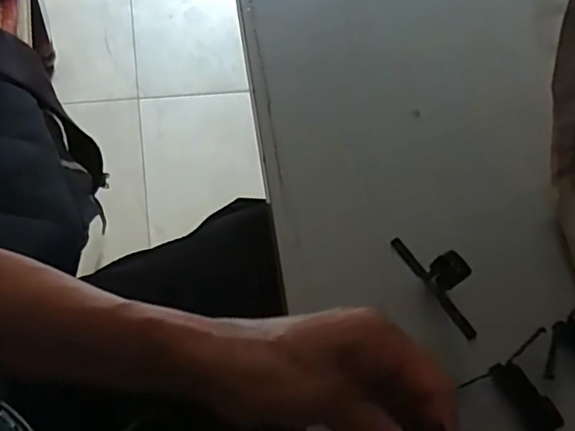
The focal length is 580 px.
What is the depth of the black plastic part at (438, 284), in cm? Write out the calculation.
Opposite edges: (394, 238), (475, 338)
True size ≈ 8.9 cm
Size in the image = √((475 - 394)² + (338 - 238)²) = 129 px
Depth = focal length · true size / size in the image = 580 · 8.9 / 129 = 40.0 cm
